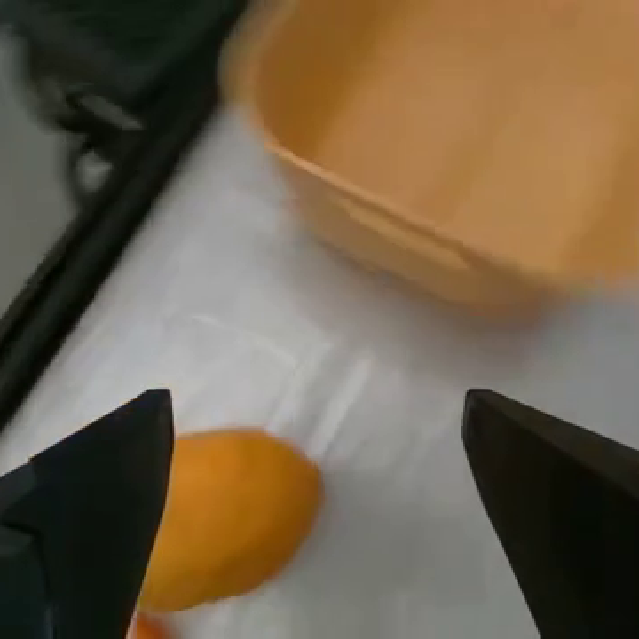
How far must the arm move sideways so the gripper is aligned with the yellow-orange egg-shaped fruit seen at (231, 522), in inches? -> 0.8in to the left.
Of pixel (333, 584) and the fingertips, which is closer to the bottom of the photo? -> Pixel (333, 584).
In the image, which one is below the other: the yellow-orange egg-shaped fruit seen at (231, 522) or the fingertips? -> The yellow-orange egg-shaped fruit seen at (231, 522).
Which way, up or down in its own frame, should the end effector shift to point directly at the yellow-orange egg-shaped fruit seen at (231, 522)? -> Down.
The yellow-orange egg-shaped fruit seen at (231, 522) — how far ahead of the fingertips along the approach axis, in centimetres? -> 3.6cm.
